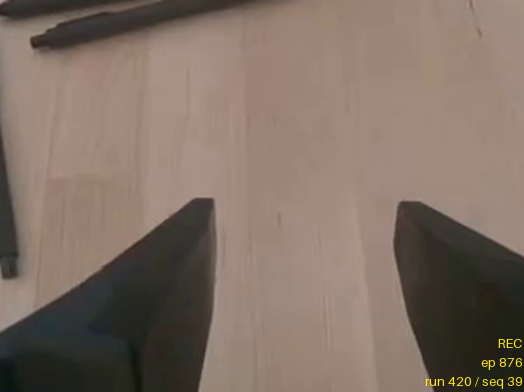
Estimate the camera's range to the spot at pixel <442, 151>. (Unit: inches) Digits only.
10.0
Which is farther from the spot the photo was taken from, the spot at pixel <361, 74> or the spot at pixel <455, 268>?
spot at pixel <361, 74>
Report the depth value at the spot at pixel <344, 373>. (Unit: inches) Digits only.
8.9
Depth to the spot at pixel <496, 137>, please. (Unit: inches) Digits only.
10.0
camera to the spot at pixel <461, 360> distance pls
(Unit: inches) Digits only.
3.2
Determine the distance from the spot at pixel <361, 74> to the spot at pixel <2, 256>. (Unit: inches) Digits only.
7.3
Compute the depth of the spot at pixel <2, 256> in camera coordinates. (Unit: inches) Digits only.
9.8
